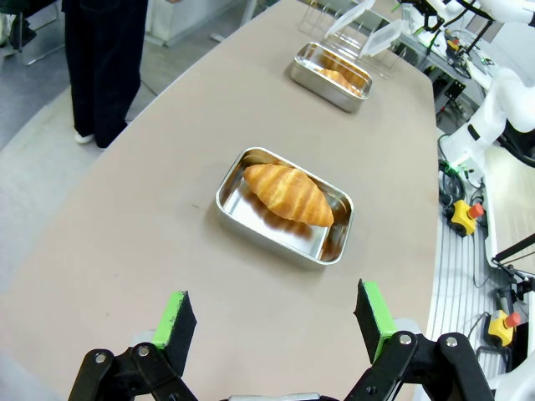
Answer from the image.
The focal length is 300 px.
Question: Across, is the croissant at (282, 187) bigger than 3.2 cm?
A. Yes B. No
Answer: A

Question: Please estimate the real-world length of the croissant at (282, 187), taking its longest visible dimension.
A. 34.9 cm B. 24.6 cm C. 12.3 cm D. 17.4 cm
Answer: C

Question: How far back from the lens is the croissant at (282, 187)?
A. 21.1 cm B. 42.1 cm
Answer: B

